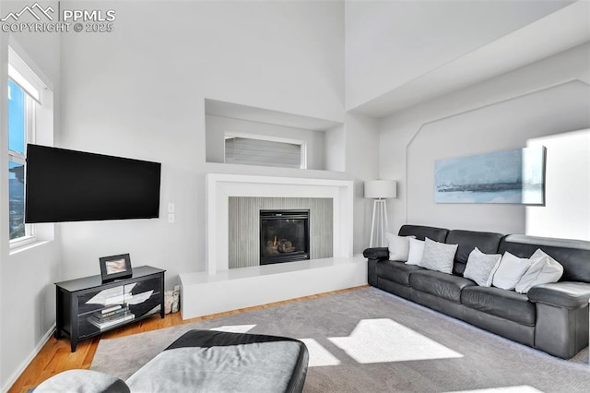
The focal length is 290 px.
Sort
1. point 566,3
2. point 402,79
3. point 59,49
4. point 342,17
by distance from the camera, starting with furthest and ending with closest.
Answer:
point 342,17 > point 402,79 > point 59,49 > point 566,3

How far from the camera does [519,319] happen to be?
8.08ft

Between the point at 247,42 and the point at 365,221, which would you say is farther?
the point at 365,221

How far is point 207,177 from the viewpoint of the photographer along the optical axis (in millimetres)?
3555

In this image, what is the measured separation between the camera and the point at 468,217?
3.87 m

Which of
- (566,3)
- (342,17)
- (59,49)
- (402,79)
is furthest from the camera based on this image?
(342,17)

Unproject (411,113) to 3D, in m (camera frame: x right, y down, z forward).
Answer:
(1.87, -1.32, 4.64)

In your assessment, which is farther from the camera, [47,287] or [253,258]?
[253,258]

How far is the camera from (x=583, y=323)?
2.34 meters

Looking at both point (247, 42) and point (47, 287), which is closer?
point (47, 287)

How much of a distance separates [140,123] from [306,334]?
115 inches

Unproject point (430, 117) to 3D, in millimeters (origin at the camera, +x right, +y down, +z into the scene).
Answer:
(2025, -1182, 4352)

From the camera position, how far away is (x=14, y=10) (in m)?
2.08

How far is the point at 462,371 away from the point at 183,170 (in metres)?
3.39

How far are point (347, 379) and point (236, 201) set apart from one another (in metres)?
2.65

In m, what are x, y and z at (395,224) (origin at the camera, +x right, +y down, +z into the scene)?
(1.70, 0.48, 4.92)

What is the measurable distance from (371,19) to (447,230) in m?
3.23

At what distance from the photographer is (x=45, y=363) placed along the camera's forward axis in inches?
88.0

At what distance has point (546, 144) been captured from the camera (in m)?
3.12

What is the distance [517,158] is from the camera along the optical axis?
334 centimetres

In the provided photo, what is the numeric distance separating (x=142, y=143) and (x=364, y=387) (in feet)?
10.7

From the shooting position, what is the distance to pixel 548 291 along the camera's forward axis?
230cm

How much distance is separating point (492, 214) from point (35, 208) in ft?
15.2
